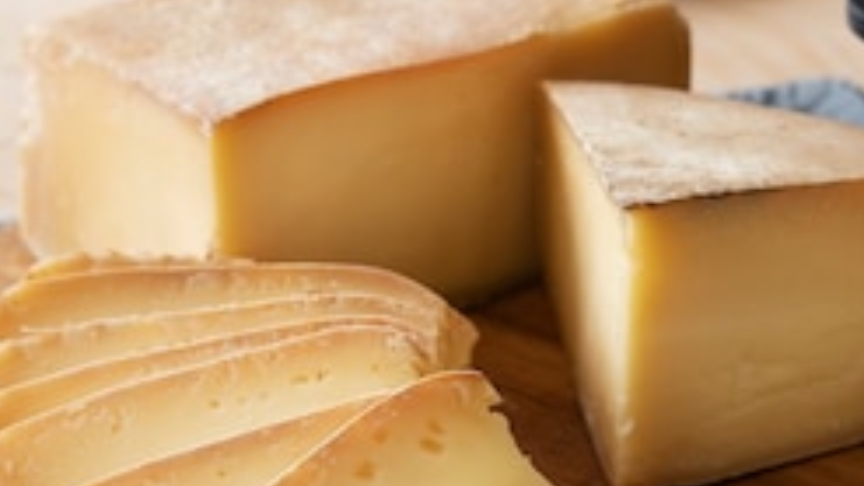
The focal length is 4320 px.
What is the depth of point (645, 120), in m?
1.104
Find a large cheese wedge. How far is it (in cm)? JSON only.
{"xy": [323, 117], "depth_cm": 112.0}
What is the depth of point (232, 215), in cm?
111.9
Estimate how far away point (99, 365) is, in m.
1.043
